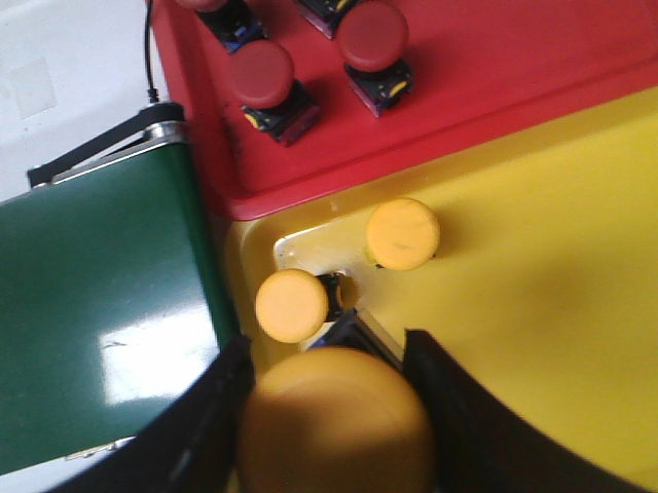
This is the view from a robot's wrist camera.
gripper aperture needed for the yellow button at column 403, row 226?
0.04 metres
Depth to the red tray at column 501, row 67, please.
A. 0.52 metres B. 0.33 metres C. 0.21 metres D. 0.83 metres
B
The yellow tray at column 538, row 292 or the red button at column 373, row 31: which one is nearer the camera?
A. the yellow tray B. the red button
B
